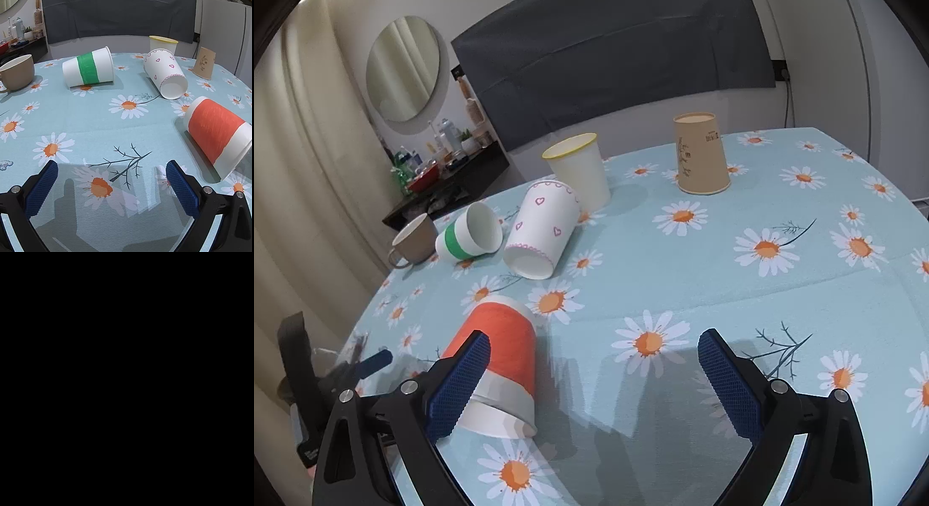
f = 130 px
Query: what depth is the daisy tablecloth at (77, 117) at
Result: 186 millimeters
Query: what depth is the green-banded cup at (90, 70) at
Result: 215 millimeters
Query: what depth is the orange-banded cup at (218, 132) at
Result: 112 millimeters
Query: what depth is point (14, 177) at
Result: 107 millimeters
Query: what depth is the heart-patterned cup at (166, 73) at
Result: 202 millimeters
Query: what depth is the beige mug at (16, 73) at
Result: 209 millimeters
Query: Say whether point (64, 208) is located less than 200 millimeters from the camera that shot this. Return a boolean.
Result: true
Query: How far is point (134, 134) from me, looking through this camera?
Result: 171 millimeters
